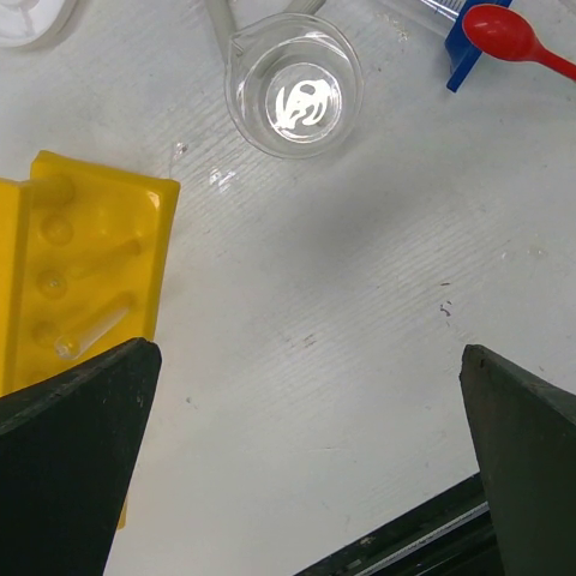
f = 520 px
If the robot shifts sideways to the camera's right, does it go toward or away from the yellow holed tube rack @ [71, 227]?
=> Away from
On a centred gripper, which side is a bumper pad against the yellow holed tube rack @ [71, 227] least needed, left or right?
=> Right
